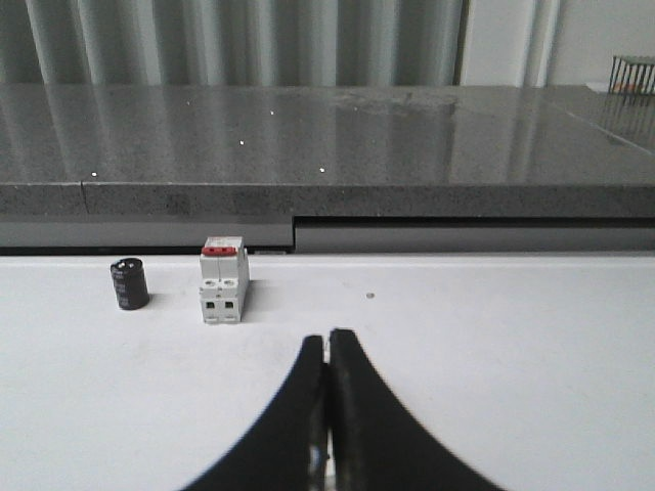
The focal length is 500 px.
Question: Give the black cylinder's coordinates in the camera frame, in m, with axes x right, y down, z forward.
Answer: (-0.189, 0.041, 0.488)

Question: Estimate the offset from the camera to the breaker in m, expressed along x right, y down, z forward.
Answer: (-0.094, 0.023, 0.473)

